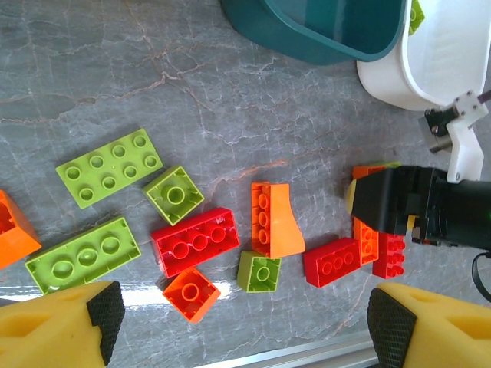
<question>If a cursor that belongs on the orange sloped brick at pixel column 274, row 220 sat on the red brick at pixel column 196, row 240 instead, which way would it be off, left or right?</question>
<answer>left</answer>
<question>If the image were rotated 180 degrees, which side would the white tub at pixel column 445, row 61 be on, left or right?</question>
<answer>left</answer>
